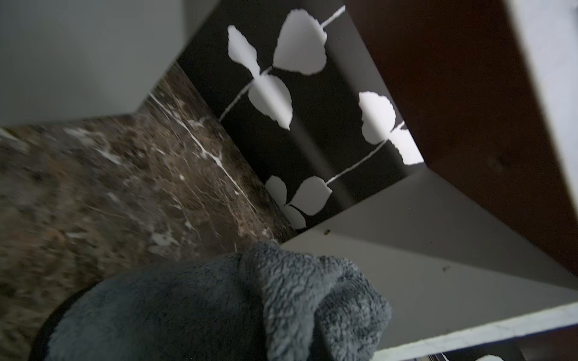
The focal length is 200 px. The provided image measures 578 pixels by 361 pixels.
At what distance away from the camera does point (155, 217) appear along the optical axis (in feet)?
0.65

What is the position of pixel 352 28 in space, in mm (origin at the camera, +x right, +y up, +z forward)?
(105, 234, 321)

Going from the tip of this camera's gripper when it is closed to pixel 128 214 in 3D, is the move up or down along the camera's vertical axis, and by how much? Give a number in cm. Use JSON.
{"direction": "up", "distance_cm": 2.7}

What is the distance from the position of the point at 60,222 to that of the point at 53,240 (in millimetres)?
12

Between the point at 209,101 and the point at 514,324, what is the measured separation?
1.501 feet

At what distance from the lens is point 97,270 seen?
144mm

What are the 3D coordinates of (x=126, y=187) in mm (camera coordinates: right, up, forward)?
(-149, -2, 188)

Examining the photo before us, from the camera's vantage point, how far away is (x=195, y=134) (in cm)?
30.7

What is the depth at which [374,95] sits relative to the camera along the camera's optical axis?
347 millimetres

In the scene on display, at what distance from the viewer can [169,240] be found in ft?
0.65

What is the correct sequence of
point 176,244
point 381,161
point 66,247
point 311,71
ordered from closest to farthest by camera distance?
1. point 66,247
2. point 176,244
3. point 311,71
4. point 381,161

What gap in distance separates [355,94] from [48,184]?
1.268 ft

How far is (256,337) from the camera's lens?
71 millimetres

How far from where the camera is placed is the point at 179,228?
8.37 inches

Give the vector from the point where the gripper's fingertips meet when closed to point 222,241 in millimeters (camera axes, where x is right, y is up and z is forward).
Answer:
(-80, -13, 156)

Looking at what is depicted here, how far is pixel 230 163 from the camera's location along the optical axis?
348 mm

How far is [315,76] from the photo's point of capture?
354mm

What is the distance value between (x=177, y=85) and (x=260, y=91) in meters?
0.14

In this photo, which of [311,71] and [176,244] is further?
[311,71]

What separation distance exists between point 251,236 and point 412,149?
0.32 metres

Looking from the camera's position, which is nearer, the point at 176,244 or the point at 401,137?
the point at 176,244

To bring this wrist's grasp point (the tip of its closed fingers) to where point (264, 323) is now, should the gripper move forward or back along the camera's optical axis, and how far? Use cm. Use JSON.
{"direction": "back", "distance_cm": 2.8}

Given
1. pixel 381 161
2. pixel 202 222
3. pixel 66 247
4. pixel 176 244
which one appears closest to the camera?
pixel 66 247

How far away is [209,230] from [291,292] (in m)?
0.19

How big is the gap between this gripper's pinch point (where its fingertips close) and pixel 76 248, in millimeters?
153

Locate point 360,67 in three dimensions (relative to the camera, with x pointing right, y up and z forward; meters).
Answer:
(0.124, 0.185, 0.337)

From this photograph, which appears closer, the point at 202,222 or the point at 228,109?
the point at 202,222
